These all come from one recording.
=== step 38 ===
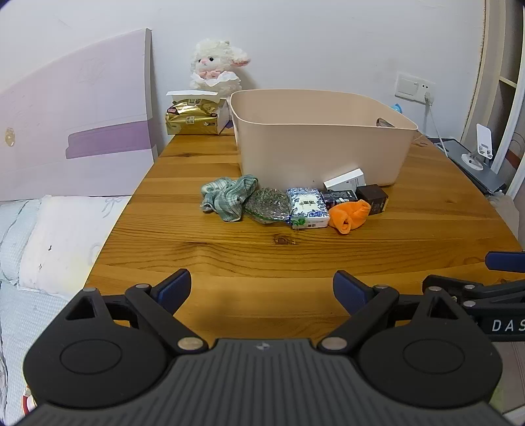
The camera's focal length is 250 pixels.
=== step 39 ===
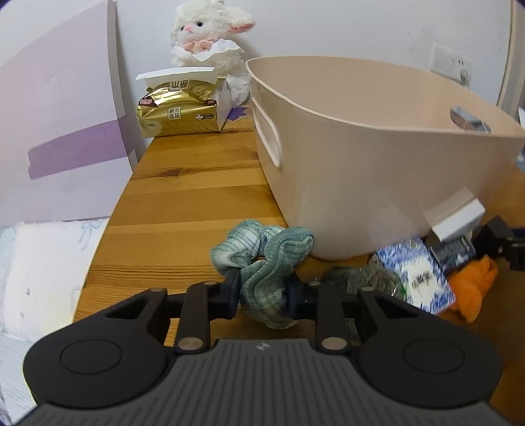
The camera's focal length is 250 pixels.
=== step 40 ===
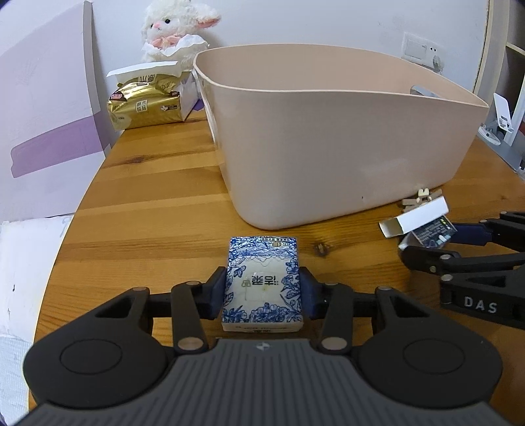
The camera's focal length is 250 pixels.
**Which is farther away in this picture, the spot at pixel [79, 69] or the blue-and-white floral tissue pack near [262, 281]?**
The spot at pixel [79, 69].

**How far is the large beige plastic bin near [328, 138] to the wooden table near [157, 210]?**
Roughly 17.0cm in a straight line.

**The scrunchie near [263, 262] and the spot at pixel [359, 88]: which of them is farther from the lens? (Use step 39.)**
The more distant is the spot at pixel [359, 88].

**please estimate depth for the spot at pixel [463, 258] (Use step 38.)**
27.0cm.

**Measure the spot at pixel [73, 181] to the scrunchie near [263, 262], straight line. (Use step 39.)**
About 63.0cm, straight-line.

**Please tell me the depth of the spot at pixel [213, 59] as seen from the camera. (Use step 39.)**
Approximately 34.8cm.

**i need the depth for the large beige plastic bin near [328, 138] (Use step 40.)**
Estimated at 13.1cm.

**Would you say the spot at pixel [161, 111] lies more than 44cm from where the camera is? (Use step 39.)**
no

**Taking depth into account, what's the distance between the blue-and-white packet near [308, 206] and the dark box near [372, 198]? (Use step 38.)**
~9.5cm

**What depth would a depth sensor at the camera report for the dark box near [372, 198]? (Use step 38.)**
The dark box near [372, 198] sits about 31.9cm away.

